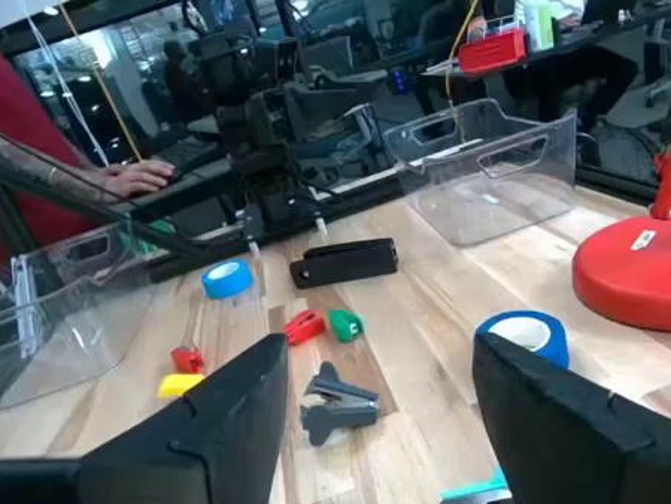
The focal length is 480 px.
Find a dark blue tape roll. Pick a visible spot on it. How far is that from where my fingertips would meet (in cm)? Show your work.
Where the fingertips would meet: at (387, 350), depth ≈ 10.9 cm
Dark blue tape roll: at (228, 278), depth ≈ 61.1 cm
Forward = object depth - fingertip depth = 61.1 - 10.9 = 50.2 cm
Right of the fingertips ≈ -15.2 cm
Down from the fingertips ≈ -0.6 cm
Distance = √(forward² + right² + down²) = √(50.2² + (-15.2)² + (-0.6)²) = 52.5 cm
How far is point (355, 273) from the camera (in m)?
0.547
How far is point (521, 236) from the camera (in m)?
0.519
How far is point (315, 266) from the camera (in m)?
0.556
